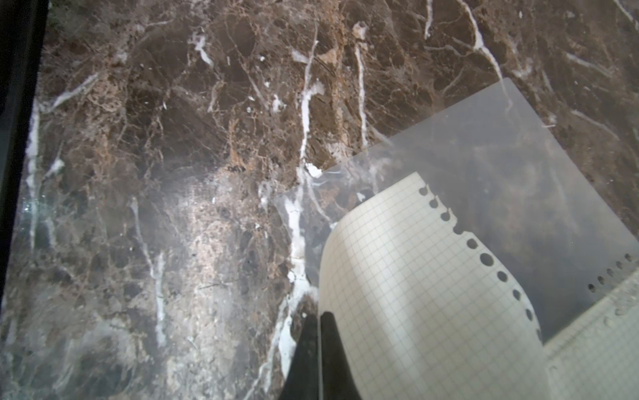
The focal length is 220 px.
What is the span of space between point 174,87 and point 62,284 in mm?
129

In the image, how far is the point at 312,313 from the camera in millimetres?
132

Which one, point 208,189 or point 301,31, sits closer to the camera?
point 208,189

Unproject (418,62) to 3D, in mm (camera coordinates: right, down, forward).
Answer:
(80, -101, 179)

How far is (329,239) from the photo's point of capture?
0.145 m

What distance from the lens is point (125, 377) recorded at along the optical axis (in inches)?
4.66

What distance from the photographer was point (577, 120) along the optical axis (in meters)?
0.178

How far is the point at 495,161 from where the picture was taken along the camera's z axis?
164 millimetres

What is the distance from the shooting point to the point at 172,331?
0.125 metres

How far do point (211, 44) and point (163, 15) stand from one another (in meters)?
0.044

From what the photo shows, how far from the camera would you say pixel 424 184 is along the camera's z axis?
0.156 meters

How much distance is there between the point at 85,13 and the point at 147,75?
70mm

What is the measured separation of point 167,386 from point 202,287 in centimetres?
4.8

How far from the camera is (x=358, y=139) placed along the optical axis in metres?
0.159

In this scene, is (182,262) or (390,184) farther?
(390,184)

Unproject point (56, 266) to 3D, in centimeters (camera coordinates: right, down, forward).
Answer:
(-14.9, 3.6, 12.8)

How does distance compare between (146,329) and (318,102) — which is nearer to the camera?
(146,329)
